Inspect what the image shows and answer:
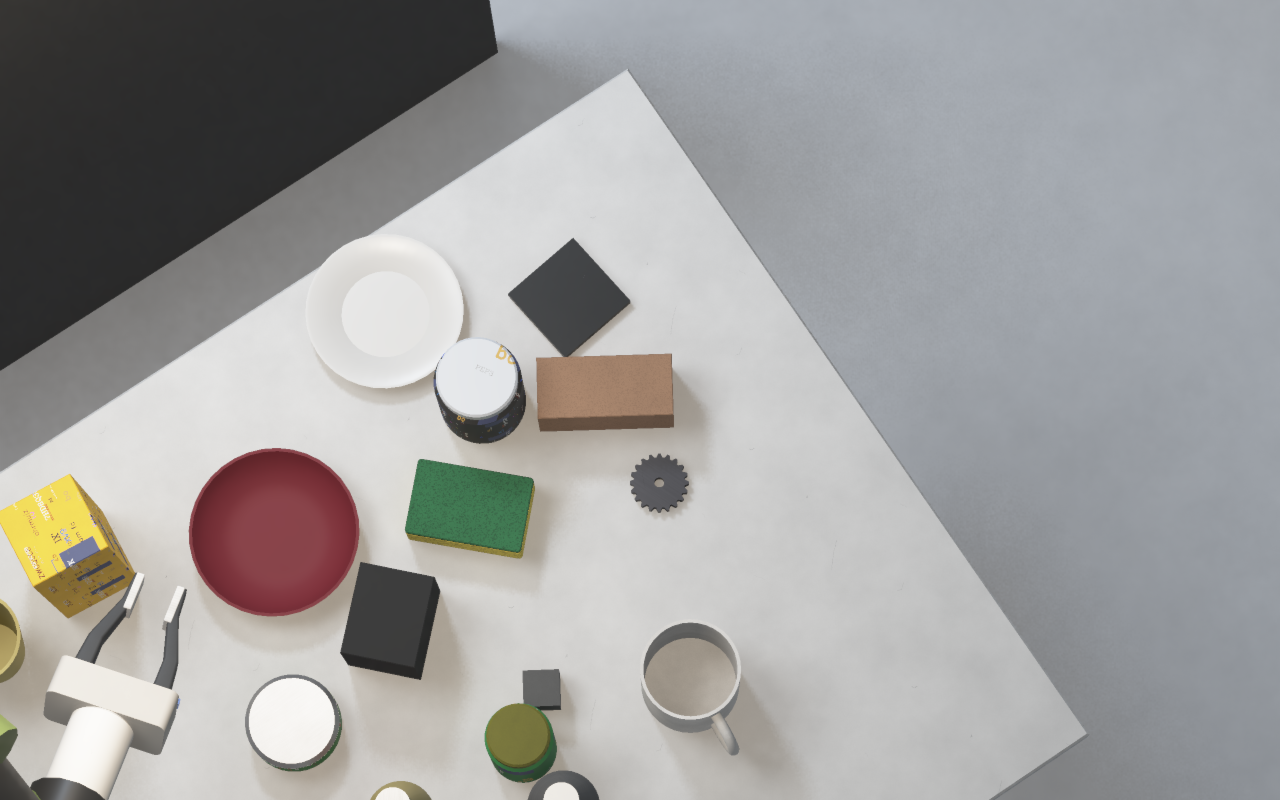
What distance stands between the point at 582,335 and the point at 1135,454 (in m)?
1.021

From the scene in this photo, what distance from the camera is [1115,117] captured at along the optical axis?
171.19 inches

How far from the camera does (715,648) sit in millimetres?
3407

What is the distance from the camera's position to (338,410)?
346.0 cm

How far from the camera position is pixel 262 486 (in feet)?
11.283

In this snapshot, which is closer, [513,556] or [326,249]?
[513,556]

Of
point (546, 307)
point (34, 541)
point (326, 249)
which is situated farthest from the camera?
point (326, 249)

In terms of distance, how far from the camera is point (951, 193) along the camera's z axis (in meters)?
4.332

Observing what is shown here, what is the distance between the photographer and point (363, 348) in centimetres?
346.7

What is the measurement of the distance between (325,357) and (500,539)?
0.239m

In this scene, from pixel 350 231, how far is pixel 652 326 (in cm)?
93.3

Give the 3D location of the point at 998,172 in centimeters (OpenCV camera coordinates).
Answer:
(41.4, -26.2, 433.6)

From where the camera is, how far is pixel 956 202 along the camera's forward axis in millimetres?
4330

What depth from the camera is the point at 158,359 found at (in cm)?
430.3

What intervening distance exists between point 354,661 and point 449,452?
0.218 meters

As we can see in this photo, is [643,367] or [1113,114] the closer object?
[643,367]

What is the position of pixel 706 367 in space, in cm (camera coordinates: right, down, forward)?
(6.1, -3.0, 346.4)
